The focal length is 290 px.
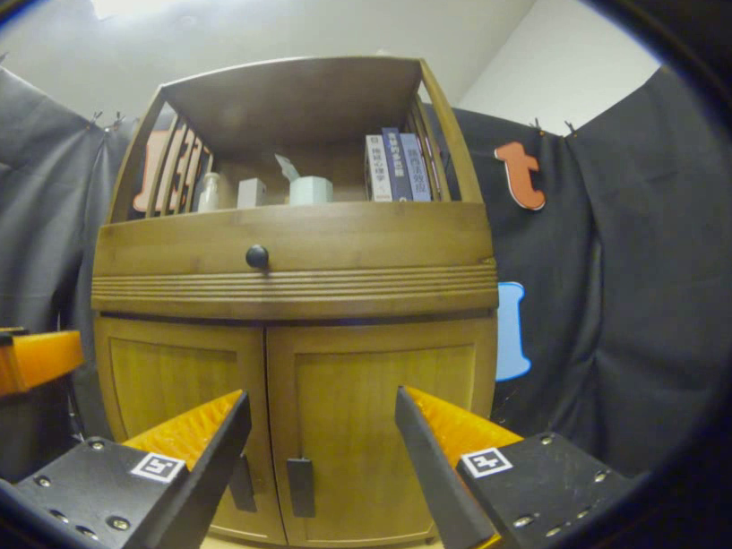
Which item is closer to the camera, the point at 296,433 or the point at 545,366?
the point at 296,433

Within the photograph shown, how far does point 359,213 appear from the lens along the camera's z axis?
32.2 cm

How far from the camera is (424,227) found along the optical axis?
0.326m

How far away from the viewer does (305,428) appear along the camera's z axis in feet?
0.925

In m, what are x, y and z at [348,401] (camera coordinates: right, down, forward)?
(-0.014, 0.159, 0.291)

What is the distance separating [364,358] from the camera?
0.299m

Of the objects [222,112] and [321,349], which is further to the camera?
[222,112]

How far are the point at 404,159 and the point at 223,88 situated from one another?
485 mm

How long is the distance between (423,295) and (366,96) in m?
0.611

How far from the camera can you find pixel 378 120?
69.5 cm

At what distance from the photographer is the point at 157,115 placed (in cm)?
43.8

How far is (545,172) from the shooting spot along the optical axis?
869 millimetres

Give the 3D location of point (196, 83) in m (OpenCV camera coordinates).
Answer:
(-0.381, -0.531, 0.460)

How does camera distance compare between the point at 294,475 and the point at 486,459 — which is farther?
the point at 294,475

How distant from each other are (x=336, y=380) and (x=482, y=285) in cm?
20.2

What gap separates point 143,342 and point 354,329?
26.4 centimetres

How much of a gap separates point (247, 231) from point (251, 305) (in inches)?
3.82

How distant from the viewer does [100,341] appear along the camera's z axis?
26.0cm

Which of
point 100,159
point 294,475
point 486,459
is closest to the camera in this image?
point 486,459

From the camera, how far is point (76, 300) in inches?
20.09

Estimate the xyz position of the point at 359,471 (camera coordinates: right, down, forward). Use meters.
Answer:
(0.005, 0.271, 0.277)

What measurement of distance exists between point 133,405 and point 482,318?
1.531 ft

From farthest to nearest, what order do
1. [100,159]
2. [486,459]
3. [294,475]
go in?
[100,159] > [294,475] > [486,459]
